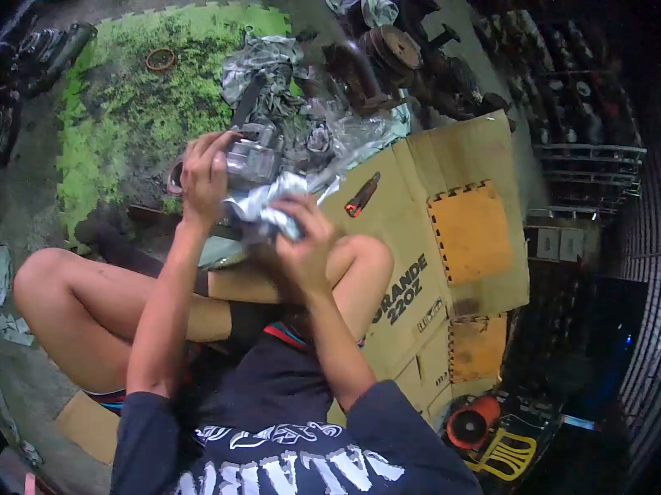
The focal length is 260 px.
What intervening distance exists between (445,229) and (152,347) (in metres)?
0.935

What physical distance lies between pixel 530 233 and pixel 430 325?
170.9 cm

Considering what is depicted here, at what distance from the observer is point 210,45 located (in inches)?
15.59

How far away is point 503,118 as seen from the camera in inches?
24.38

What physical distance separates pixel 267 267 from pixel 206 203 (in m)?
0.214

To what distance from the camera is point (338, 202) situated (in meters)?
0.629

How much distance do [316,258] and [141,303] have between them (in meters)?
0.256

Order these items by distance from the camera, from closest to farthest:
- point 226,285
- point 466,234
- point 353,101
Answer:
1. point 226,285
2. point 353,101
3. point 466,234

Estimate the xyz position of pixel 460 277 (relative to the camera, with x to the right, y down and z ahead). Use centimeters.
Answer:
(53.7, 11.8, 94.6)

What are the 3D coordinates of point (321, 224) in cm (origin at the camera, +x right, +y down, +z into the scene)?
(-1.2, -3.0, 33.2)

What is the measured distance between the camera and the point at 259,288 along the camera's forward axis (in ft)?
1.520

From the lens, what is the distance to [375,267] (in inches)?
20.89

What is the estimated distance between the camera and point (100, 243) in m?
0.330

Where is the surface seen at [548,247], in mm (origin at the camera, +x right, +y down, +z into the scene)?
(1977, -16, 1667)

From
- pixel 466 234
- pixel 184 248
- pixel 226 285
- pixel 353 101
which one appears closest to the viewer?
pixel 184 248

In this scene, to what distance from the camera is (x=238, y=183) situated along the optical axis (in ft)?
1.072

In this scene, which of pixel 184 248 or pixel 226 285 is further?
pixel 226 285

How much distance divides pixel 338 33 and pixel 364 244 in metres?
0.664

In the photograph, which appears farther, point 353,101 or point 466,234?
point 466,234

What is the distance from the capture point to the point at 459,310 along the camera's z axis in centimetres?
101.0

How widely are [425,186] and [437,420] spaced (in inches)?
52.15

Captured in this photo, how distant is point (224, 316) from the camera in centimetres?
40.6
